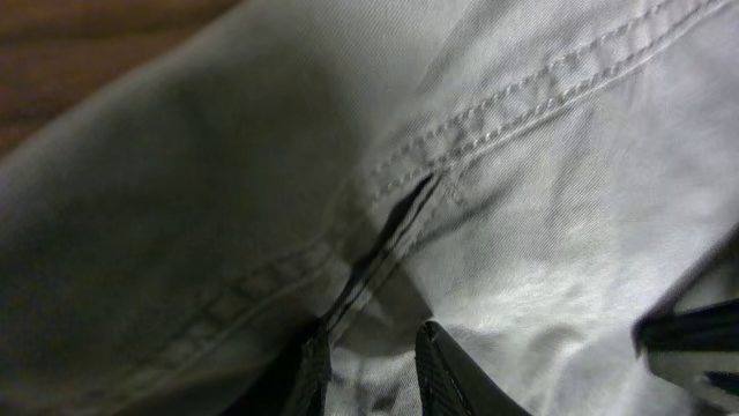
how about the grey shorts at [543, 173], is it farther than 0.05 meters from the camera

Yes

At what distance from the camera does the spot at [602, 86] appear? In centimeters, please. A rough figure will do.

The spot at [602, 86] sits about 11 centimeters away.

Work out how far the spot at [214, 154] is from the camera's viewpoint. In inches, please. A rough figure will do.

Roughly 3 inches from the viewpoint.

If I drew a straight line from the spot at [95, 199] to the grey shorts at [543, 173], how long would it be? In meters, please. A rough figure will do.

They're about 0.11 meters apart.

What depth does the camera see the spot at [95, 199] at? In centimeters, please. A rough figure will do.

I'd say 8 centimeters.

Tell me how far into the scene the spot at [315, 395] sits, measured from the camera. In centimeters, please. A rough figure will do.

8 centimeters.

